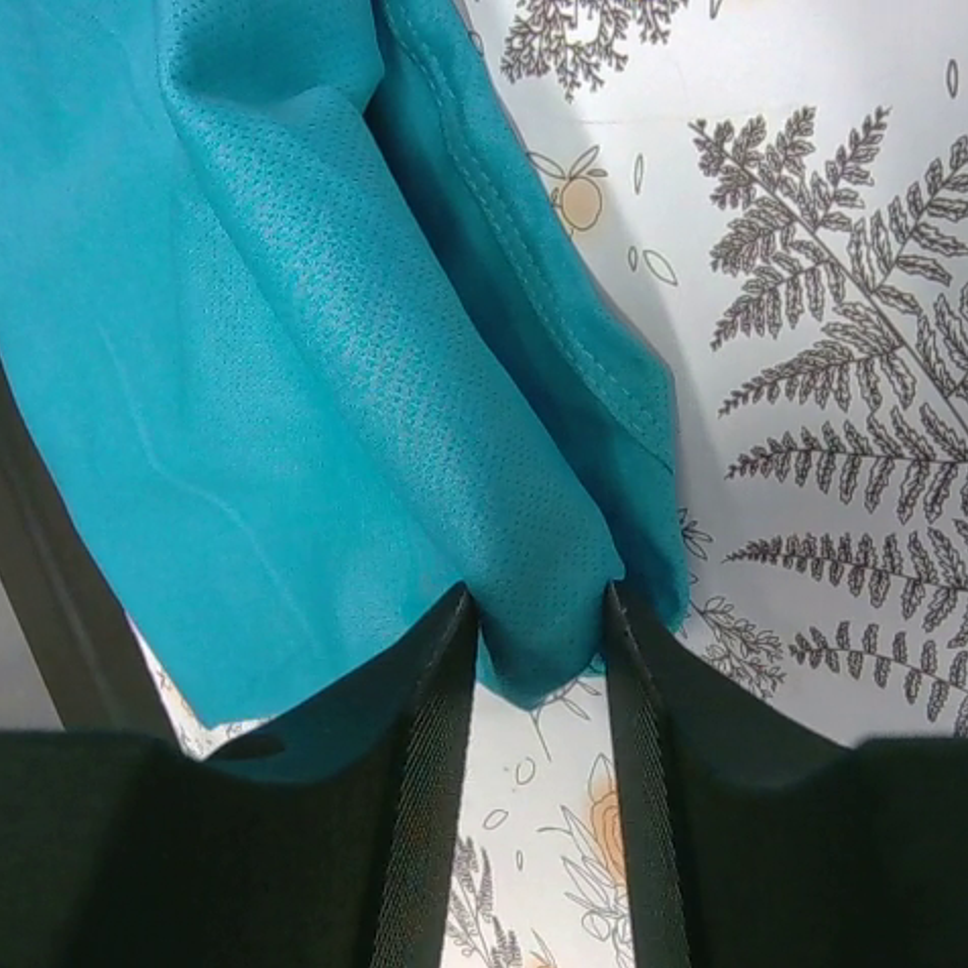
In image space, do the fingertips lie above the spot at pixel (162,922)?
Yes.
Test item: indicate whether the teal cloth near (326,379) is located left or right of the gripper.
The teal cloth near (326,379)? left.
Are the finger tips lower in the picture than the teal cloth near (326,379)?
Yes.
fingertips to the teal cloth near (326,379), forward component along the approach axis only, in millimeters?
Looks like 21 mm.
